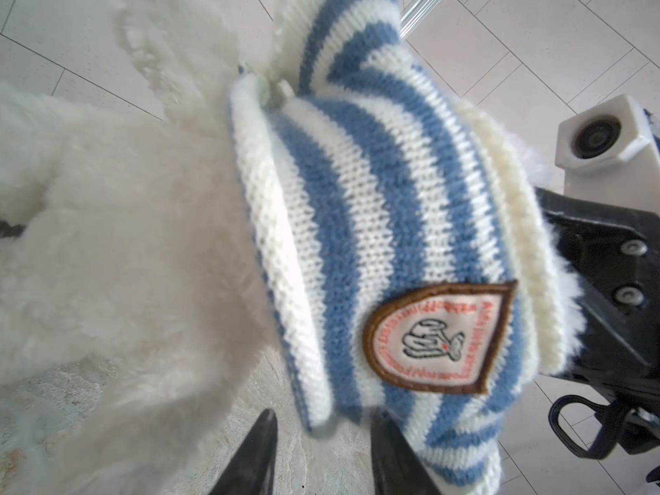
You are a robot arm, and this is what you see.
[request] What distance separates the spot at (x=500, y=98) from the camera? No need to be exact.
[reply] 640 millimeters
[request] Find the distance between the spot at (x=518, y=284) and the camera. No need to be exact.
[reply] 67 millimeters
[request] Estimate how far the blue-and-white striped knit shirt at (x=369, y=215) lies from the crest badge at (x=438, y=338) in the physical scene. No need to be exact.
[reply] 34 millimeters
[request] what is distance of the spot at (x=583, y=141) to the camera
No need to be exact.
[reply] 167 millimeters
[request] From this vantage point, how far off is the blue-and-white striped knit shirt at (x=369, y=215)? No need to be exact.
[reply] 63 millimeters
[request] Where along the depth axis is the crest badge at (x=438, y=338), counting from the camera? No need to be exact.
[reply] 69 millimeters
